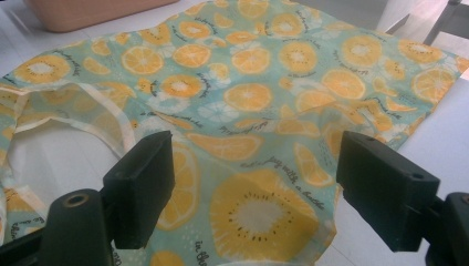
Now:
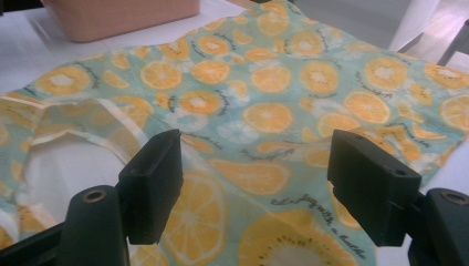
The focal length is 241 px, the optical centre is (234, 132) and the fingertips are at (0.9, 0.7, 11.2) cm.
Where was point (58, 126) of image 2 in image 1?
[41, 114]
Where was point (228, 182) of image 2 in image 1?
[201, 150]
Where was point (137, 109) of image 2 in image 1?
[118, 91]
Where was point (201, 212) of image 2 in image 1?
[177, 178]
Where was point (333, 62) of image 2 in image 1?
[312, 42]
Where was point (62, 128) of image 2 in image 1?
[45, 115]
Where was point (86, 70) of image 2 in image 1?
[66, 58]
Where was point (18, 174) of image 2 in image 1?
[3, 160]
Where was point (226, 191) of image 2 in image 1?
[198, 157]
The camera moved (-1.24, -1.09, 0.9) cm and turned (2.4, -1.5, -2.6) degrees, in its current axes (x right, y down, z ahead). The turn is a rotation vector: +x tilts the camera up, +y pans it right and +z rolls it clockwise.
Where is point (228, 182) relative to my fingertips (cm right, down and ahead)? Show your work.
Match in image 1: (201, 150)
Lens distortion: small
Corrected for the turn = (201, 150) rotated by (-2.4, 1.5, 2.6) degrees = (206, 159)
Parallax in y = 159 − 182 = -23 px
Pixels from centre = 159 − 132 = 27 px
Depth = (focal length × move down − pixels from centre × move ahead) / parallax = (241 × (-1.09) − 27 × 0.9) / (-23) = (-262.69 − 24.3) / (-23) = -286.99 / (-23) = 12.5 cm
Right of the camera = (x − centre x) × depth / focal length = (228 − 234) × 12.5 / 241 = -0.3 cm
Down from the camera = (y − centre y) × depth / focal length = (182 − 132) × 12.5 / 241 = 2.6 cm
Offset = (right, down, depth) − fingertips = (-0.3, 2.6, 12.5) − (0.9, 0.7, 11.2) = (-1.2, 1.9, 1.3) cm
Between the fingers? no
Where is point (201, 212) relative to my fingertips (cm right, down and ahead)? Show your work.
Match in image 1: (177, 178)
Lens distortion: small
Corrected for the turn = (177, 178) rotated by (-2.4, 1.5, 2.6) degrees = (181, 186)
Parallax in y = 186 − 212 = -26 px
Pixels from centre = 186 − 132 = 54 px
Depth = (focal length × move down − pixels from centre × move ahead) / parallax = (241 × (-1.09) − 54 × 0.9) / (-26) = (-262.69 − 48.6) / (-26) = -311.29 / (-26) = 12.0 cm
Right of the camera = (x − centre x) × depth / focal length = (201 − 234) × 12.0 / 241 = -1.6 cm
Down from the camera = (y − centre y) × depth / focal length = (212 − 132) × 12.0 / 241 = 4.0 cm
Offset = (right, down, depth) − fingertips = (-1.6, 4.0, 12.0) − (0.9, 0.7, 11.2) = (-2.5, 3.3, 0.8) cm
Between the fingers? no
